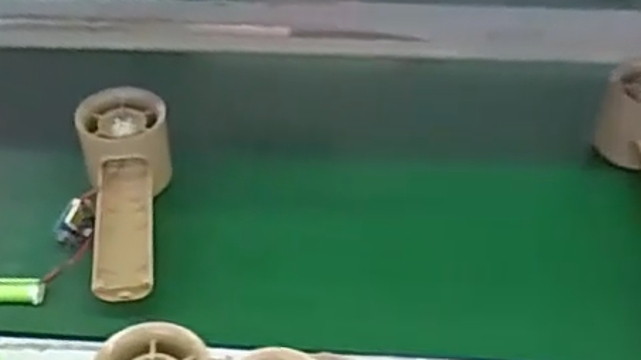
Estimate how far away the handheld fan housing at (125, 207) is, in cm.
52.1
